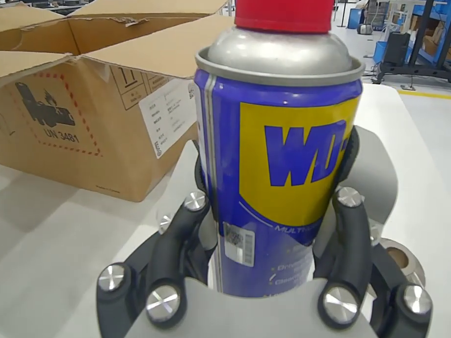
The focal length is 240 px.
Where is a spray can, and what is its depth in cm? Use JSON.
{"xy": [275, 99], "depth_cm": 6.7}
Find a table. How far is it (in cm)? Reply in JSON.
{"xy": [30, 245], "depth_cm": 22.0}
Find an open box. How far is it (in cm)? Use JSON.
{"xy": [55, 109], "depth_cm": 21.0}
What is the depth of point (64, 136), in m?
0.231
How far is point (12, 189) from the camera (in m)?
0.280
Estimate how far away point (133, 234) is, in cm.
23.3
